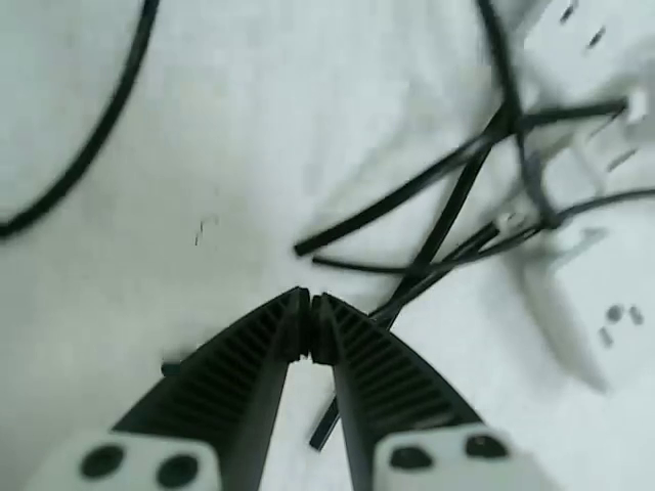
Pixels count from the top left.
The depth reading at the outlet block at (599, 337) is 15.9 centimeters.
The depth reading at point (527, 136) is 17.3 centimeters.
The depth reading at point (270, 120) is 17.7 centimeters.
